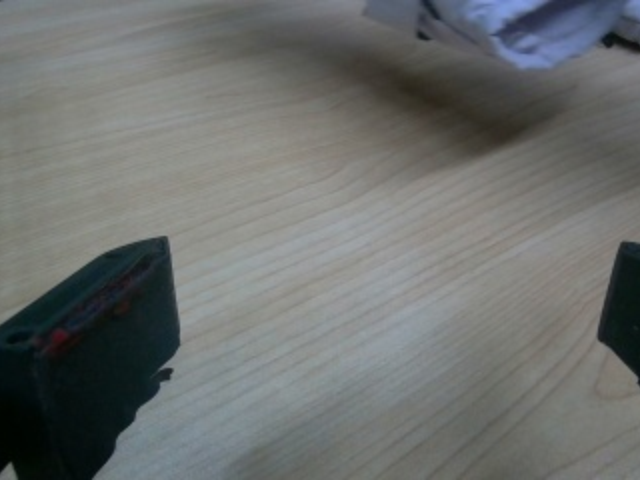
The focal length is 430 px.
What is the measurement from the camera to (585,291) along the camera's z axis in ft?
0.469

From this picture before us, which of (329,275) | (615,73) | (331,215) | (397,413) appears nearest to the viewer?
(397,413)

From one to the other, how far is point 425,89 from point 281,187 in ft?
0.380

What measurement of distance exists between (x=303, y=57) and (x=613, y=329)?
0.250 metres

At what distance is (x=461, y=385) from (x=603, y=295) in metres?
0.064

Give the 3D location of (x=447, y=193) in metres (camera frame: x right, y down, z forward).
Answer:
(0.054, -0.020, 0.182)

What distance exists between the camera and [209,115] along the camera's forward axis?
0.761 ft

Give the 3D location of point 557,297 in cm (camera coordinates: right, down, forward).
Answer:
(8.1, 1.9, 14.2)

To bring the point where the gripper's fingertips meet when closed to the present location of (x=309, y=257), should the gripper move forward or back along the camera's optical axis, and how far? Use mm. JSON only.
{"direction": "forward", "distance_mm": 47}

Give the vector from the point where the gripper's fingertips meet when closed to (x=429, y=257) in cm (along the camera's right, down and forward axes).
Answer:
(2.3, 0.0, 4.5)

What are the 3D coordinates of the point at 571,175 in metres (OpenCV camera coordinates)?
(0.113, -0.029, 0.187)

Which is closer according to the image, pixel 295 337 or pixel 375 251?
pixel 295 337

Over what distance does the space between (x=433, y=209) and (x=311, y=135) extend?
76 mm

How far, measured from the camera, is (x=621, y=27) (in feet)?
0.873

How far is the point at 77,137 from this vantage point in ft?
0.725

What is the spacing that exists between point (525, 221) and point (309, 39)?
0.205 m

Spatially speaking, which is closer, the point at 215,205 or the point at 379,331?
the point at 379,331

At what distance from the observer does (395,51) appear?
0.924ft

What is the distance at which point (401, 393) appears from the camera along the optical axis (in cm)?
12.1

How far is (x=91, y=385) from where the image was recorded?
63mm

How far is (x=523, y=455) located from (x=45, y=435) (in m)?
0.105

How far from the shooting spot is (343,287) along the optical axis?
0.148m

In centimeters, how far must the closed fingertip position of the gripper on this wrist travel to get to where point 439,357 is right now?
3.8

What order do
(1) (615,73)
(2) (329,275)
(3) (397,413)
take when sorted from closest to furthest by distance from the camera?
(3) (397,413) < (2) (329,275) < (1) (615,73)

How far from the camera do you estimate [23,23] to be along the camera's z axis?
0.332 metres

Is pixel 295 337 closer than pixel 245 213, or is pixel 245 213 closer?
pixel 295 337

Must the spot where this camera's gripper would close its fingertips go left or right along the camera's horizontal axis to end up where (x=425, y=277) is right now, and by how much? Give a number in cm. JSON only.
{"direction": "right", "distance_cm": 1.9}
